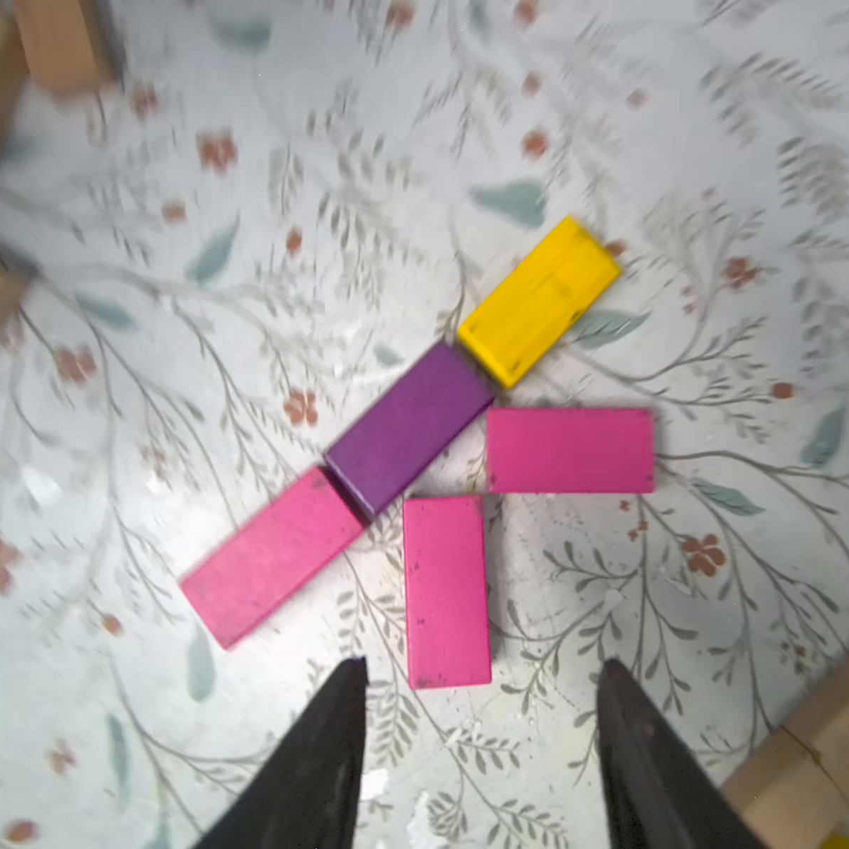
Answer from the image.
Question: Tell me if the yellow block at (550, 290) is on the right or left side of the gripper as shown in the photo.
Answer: right

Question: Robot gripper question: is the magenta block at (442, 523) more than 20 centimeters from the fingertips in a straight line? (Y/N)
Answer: N

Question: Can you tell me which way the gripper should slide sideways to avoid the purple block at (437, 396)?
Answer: right

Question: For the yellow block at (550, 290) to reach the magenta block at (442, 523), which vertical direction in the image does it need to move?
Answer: down

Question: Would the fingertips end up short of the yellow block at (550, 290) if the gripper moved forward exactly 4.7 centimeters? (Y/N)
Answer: Y

